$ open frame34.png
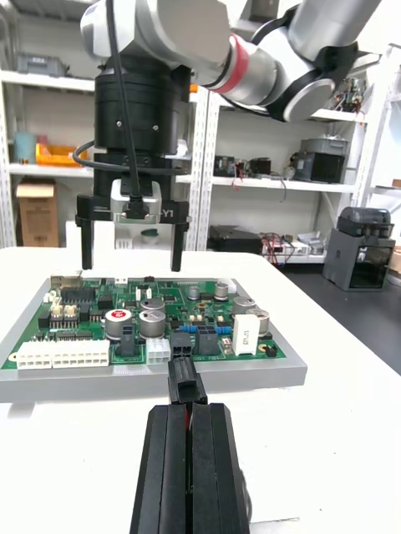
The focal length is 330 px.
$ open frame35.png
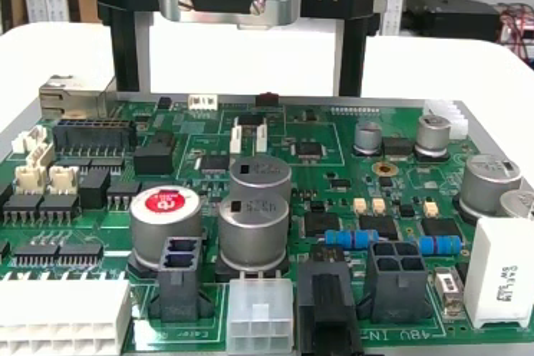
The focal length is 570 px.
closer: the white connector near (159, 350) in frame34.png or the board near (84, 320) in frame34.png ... white connector
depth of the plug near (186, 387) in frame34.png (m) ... 0.12
